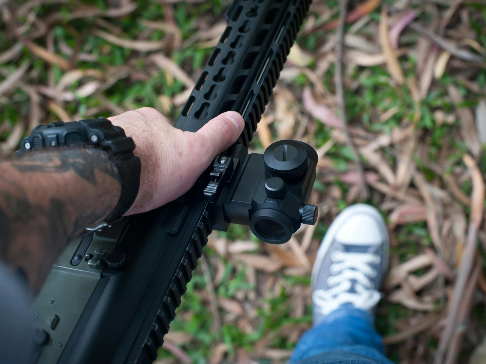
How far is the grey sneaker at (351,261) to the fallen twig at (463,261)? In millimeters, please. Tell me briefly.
approx 150 millimetres
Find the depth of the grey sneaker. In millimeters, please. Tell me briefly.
About 723 millimetres.
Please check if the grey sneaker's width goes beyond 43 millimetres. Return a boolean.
True
